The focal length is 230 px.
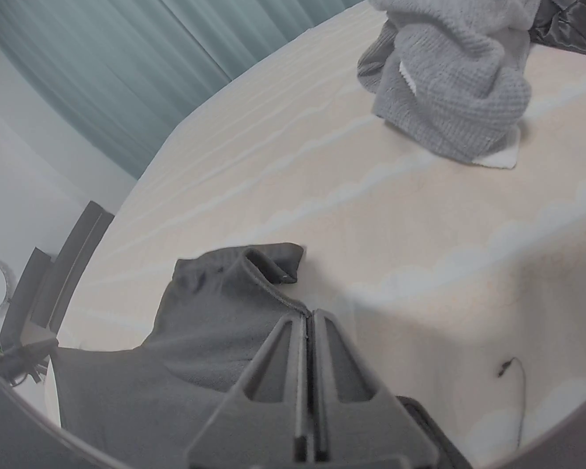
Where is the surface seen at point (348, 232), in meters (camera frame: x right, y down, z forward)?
(0.035, -0.001, 0.144)

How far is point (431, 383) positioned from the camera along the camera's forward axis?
0.269 ft

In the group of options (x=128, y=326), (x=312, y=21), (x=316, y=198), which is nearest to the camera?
(x=316, y=198)

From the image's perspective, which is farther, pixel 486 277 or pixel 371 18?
pixel 371 18

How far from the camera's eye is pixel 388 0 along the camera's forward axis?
107 millimetres

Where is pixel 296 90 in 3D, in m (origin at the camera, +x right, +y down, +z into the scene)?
(0.005, -0.236, 0.331)

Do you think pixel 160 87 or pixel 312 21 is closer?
pixel 312 21

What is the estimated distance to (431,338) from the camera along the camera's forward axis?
91 millimetres

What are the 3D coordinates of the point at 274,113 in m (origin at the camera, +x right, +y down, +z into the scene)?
(-0.030, -0.187, 0.324)

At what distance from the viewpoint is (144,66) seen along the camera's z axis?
112.2cm

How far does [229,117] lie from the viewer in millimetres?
483

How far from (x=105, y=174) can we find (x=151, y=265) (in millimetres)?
2416

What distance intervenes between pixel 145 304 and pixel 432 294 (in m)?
0.303

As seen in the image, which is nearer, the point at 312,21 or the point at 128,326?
the point at 128,326

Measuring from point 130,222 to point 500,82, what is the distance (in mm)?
720

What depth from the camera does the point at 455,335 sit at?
0.085m

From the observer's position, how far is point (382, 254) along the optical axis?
0.407 feet

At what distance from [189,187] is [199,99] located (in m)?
1.321

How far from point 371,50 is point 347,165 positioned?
0.490ft

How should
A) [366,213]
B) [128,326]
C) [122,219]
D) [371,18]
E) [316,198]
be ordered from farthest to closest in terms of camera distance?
[122,219]
[371,18]
[128,326]
[316,198]
[366,213]

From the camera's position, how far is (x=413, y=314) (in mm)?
100

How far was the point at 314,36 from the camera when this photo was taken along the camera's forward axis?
0.553m

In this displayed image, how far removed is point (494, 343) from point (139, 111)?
2119 millimetres
